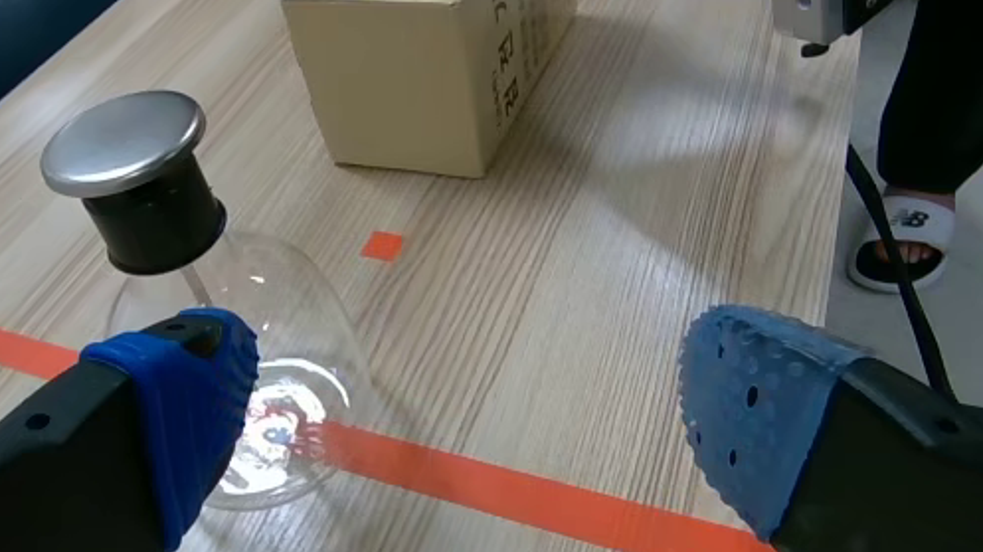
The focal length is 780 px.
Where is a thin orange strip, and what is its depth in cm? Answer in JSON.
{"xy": [675, 541], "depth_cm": 26.7}
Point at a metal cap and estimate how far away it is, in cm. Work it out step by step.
Position in the image: (113, 147)
Edges: (44, 179), (199, 108)
Size in the image = √((199 − 44)² + (179 − 108)²) = 170 px
Actual size ≈ 4.8 cm
Distance = focal length × actual size ÷ size in the image = 780 × 4.8 ÷ 170 = 22.0 cm
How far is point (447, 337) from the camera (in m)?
0.350
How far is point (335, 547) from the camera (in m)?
0.294
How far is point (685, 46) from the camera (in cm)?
45.8
